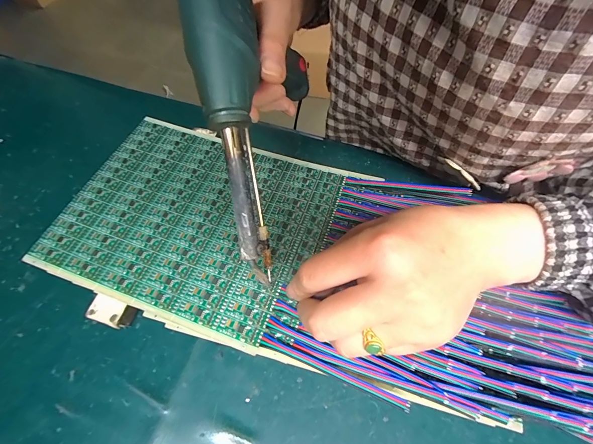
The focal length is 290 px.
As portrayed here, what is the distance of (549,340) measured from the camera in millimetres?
185

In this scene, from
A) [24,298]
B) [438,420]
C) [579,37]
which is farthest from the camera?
[24,298]

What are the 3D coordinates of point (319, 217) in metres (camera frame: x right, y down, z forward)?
(0.020, -0.004, 0.242)

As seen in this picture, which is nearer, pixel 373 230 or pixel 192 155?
pixel 373 230

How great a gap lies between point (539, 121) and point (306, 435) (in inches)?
9.16

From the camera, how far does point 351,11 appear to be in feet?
0.647

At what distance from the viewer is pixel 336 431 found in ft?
0.618

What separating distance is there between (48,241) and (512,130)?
0.334 meters

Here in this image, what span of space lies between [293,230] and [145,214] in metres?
0.125

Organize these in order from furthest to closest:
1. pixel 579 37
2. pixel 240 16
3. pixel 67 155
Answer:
pixel 67 155 > pixel 240 16 > pixel 579 37

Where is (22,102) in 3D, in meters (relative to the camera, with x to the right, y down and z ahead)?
(-0.342, -0.149, 0.359)

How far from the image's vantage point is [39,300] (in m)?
0.242

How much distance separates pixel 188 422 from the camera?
0.639ft

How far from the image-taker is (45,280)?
0.814 feet

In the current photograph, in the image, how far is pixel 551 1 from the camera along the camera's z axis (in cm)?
12.5

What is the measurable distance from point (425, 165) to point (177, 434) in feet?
0.926

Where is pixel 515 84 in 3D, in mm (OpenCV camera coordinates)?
(113, -71, 148)

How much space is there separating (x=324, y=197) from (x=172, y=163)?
145mm

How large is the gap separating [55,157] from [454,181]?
412 mm

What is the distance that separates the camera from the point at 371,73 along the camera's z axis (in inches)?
8.51

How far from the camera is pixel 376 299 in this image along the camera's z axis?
136 millimetres

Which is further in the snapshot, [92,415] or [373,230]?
[92,415]

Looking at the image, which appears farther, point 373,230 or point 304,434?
point 304,434
